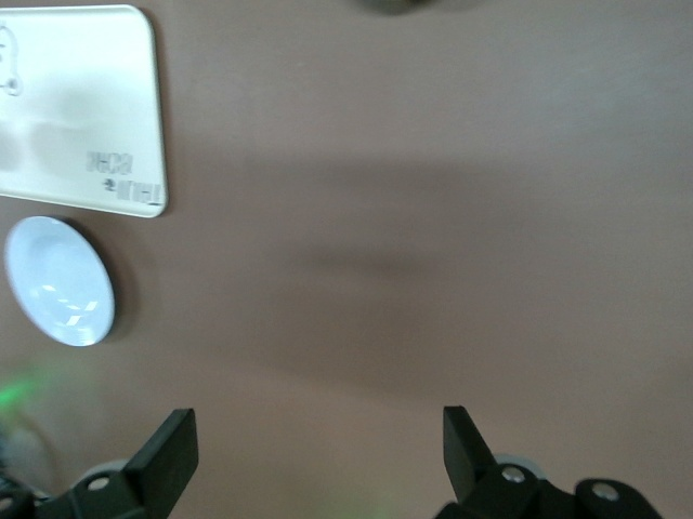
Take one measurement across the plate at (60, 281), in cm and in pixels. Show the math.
Real size ≈ 22.1 cm
Opposite edges: (28, 218), (91, 344)
Apparent size = √((91 - 28)² + (344 - 218)²) = 141 px
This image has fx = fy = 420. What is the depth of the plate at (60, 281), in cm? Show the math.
Distance = focal length · real size / apparent size = 420 · 22.1 / 141 = 65.8 cm
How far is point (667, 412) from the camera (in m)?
0.440
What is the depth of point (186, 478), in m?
0.139
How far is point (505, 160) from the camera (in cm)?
42.4
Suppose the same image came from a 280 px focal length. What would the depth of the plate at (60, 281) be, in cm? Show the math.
Distance = focal length · real size / apparent size = 280 · 22.1 / 141 = 43.9 cm
